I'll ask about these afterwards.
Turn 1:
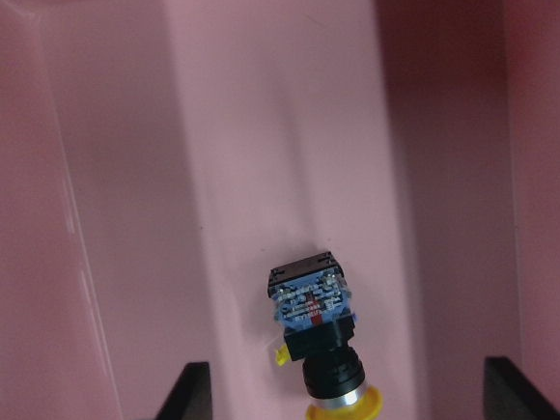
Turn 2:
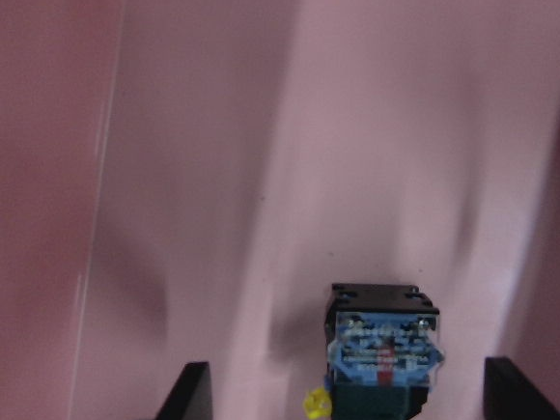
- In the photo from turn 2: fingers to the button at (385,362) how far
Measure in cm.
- Approx. 2.5 cm
